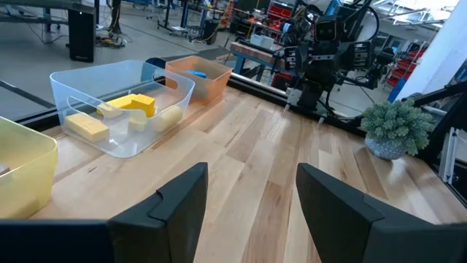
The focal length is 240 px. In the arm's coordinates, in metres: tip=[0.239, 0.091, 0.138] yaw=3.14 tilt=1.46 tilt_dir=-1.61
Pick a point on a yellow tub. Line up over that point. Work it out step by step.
Yellow tub: pixel (28, 147)
Going straight down, the gripper lands: below the picture
Offset right in the picture ≈ -0.196 m
Offset up in the picture ≈ 0.114 m
Picture right, in the arm's axes = (cos(yaw), sin(yaw)) = (cos(3.14), sin(3.14)) = (-1.000, 0.002)
Picture up, in the arm's axes = (-sin(yaw), cos(yaw)) = (-0.002, -1.000)
Move = offset right × picture right + offset up × picture up = -0.196 × (-1.000, 0.002) + 0.114 × (-0.002, -1.000) = (0.196, -0.114) m
Target = tip + move = (0.239, 0.091) + (0.196, -0.114) = (0.435, -0.023) m
Length of the move = √(0.196² + (-0.114)²) = 0.227 m
Lined up before the move (within 0.02 m)? 0.227 ≥ 0.02, so no
